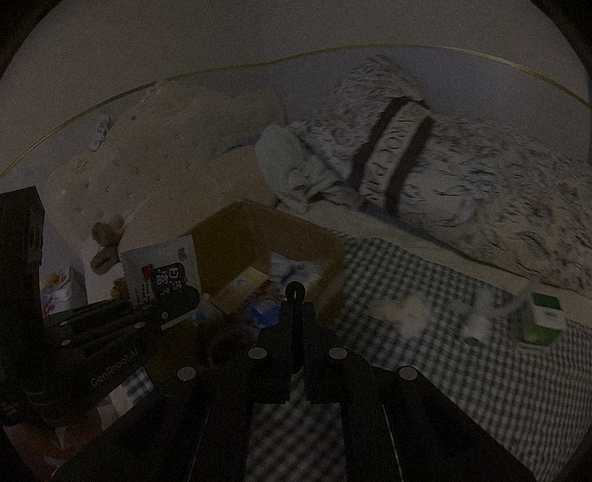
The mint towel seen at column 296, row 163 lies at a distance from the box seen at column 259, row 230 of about 0.304 metres.
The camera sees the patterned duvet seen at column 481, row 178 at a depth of 0.339 metres.
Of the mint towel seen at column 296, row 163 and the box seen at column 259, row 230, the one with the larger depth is the mint towel.
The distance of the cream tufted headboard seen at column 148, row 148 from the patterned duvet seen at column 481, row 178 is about 1.281 metres.
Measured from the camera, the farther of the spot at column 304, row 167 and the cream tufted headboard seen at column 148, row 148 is the cream tufted headboard seen at column 148, row 148.
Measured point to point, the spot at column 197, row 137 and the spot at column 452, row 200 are 1.207 metres apart.
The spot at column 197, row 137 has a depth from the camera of 1.056 metres.
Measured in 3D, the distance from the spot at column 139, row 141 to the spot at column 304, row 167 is 0.865 metres.
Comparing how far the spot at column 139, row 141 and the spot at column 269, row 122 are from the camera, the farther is the spot at column 269, row 122.
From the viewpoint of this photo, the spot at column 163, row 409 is 0.049 metres away.
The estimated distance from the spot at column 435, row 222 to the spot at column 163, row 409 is 0.489 metres.
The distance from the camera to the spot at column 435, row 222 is 0.400 metres.
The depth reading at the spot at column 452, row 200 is 0.363 metres.
